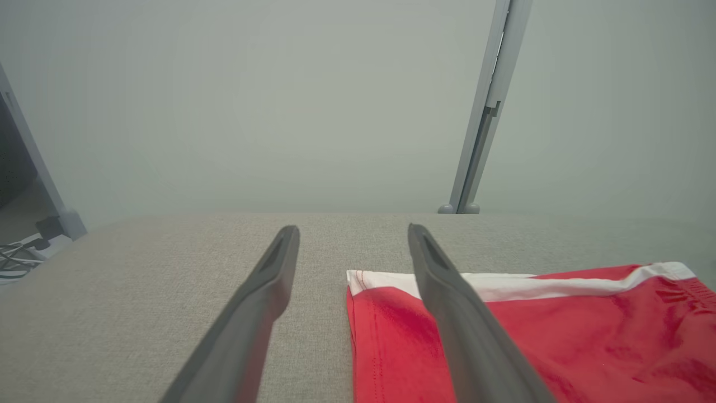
shorts pixel ... (x=559, y=342)
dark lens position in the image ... Not in view
camera depth of pixel (x=59, y=289) ... 26.5 centimetres
